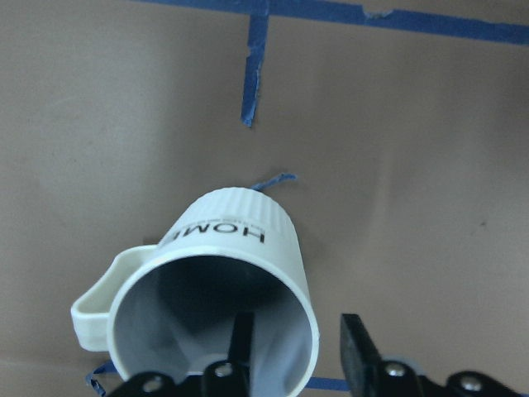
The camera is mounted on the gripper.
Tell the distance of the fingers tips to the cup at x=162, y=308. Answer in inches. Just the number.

3.0

